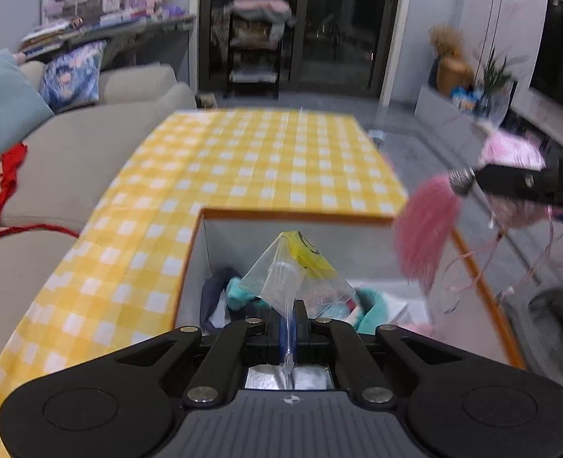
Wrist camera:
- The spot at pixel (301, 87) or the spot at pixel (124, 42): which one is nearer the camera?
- The spot at pixel (124, 42)
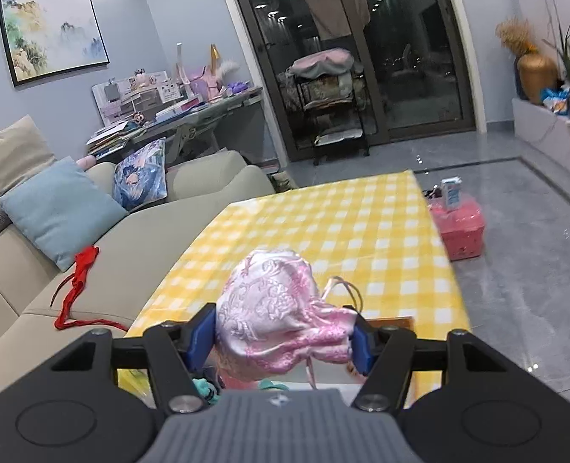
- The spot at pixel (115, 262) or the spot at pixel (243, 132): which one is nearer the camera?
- The spot at pixel (115, 262)
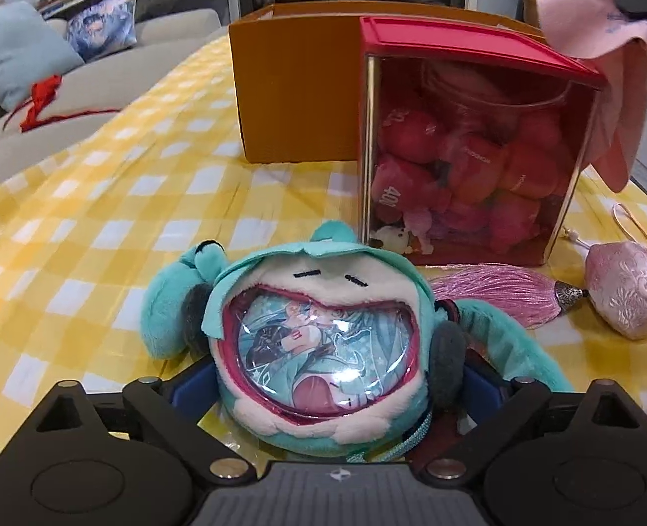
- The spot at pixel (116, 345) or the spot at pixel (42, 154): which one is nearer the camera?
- The spot at pixel (116, 345)
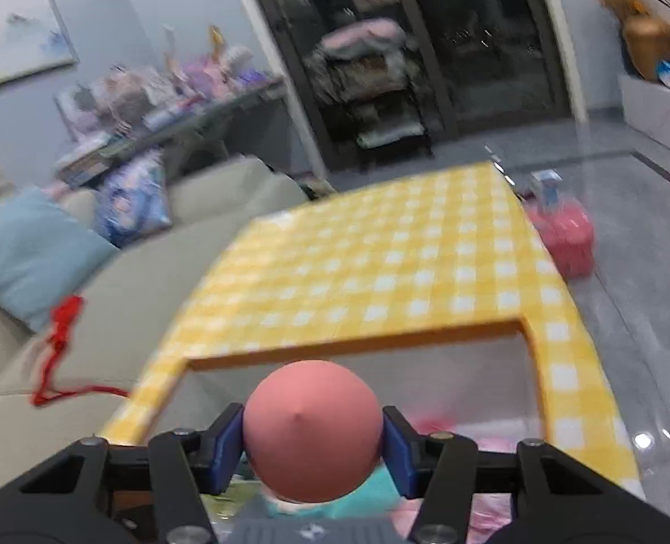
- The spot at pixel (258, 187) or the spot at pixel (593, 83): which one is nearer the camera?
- The spot at pixel (258, 187)
